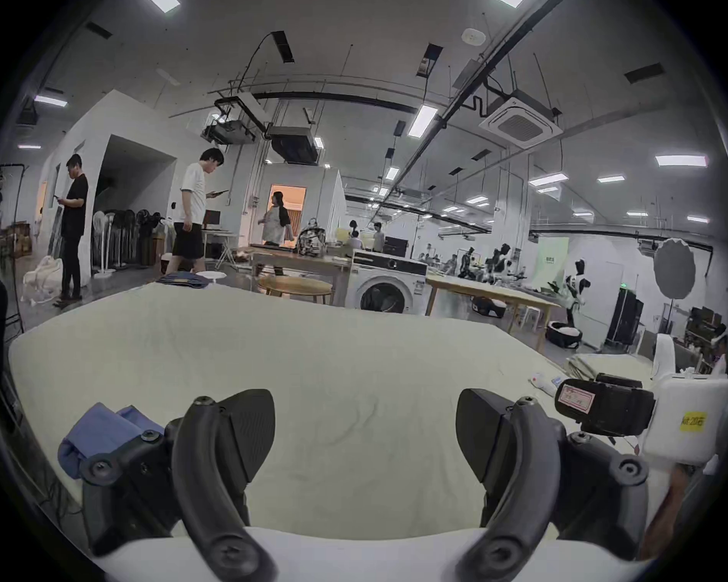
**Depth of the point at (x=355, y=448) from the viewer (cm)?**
32 centimetres

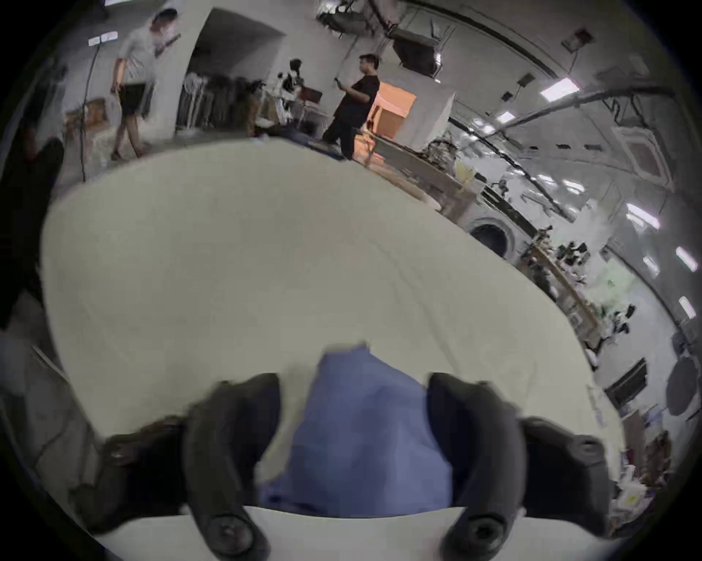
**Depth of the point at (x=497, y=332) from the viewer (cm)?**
39 centimetres

